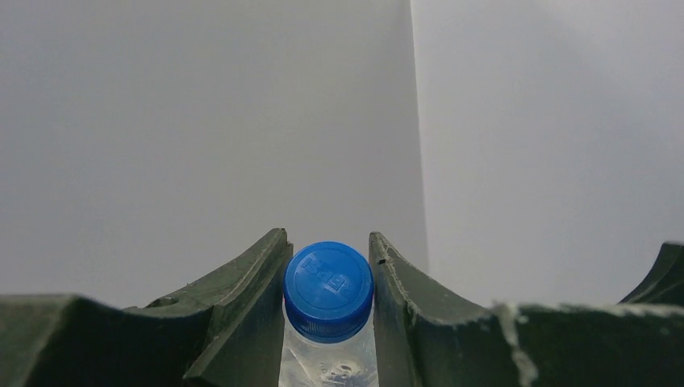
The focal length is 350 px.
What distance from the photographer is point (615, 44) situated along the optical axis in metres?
0.61

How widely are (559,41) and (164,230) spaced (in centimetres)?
81.2

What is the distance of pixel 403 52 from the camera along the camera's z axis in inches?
35.27

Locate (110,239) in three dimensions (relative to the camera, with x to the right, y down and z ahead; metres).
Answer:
(-0.361, 0.065, 0.545)

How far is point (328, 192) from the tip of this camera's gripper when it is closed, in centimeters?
64.7

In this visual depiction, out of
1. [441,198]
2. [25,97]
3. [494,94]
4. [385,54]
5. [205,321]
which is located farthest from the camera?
[441,198]

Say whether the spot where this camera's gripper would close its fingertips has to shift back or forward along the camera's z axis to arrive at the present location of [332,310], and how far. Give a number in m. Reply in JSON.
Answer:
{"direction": "back", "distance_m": 0.047}

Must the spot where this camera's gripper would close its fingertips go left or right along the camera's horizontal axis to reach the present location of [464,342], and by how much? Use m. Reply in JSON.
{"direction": "right", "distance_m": 0.019}

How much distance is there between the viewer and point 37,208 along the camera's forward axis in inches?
19.15

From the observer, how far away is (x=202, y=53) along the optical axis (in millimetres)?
598

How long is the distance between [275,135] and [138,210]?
0.28m

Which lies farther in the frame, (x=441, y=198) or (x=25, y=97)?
(x=441, y=198)

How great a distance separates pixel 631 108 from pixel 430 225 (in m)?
0.54

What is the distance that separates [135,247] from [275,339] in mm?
553

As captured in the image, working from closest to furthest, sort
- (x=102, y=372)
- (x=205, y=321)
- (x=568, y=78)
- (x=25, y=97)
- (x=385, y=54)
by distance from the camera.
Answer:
(x=102, y=372), (x=205, y=321), (x=25, y=97), (x=568, y=78), (x=385, y=54)

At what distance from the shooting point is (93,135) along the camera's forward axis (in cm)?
51.6

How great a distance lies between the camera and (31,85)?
0.47m

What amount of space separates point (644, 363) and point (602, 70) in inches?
31.04

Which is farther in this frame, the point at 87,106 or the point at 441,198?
the point at 441,198

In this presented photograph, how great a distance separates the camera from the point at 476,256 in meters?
0.92

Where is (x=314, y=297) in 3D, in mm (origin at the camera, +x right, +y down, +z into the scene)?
(-8, 30, 104)

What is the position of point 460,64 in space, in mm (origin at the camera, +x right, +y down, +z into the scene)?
(289, -322, 835)

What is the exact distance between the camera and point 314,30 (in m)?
0.73

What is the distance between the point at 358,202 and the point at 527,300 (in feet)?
1.53

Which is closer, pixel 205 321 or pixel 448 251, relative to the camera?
pixel 205 321

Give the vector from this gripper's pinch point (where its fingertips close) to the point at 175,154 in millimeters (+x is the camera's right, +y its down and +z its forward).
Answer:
(-274, -91, 439)

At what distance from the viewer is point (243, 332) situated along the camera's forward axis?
79 mm
